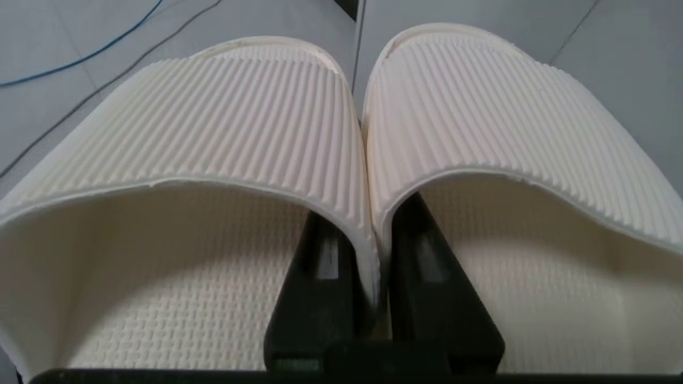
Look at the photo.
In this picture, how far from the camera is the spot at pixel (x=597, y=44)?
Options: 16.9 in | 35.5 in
16.9 in

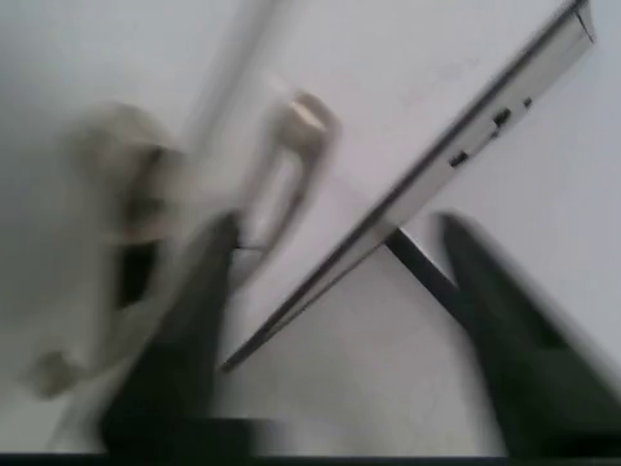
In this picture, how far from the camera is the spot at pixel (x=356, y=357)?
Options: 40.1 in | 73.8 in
40.1 in

